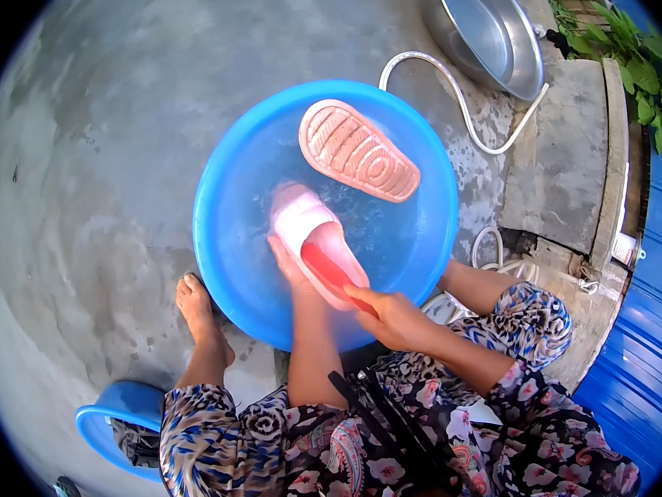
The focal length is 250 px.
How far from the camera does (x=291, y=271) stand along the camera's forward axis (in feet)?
1.39

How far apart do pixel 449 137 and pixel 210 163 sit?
0.63m

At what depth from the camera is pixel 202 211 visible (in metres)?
0.30

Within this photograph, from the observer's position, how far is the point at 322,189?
0.42 meters

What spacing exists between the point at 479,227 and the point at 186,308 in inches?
35.11

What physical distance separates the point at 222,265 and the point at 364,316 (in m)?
0.22

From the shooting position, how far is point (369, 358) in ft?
1.72

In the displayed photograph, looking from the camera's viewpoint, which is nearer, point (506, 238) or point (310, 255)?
point (310, 255)

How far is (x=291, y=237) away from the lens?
39.9 cm

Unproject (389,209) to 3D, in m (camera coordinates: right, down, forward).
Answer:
(0.112, -0.075, 0.471)

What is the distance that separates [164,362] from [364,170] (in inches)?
27.00

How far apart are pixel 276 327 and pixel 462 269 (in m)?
0.40

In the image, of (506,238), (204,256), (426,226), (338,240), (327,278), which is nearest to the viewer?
(204,256)

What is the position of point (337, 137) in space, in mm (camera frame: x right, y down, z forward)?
(7, -158, 336)

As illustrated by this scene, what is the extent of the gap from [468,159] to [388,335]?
2.052 feet

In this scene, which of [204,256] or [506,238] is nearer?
[204,256]

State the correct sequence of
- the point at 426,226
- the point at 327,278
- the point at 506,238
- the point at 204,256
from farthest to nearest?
the point at 506,238, the point at 426,226, the point at 327,278, the point at 204,256

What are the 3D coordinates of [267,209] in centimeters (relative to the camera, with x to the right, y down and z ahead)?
(-10.4, -6.3, 39.9)

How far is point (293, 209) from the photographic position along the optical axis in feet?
1.33

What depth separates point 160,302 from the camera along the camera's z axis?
49.5 cm

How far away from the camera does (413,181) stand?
0.45m

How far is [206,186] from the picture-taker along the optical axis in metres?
0.29

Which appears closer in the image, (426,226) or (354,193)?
(354,193)
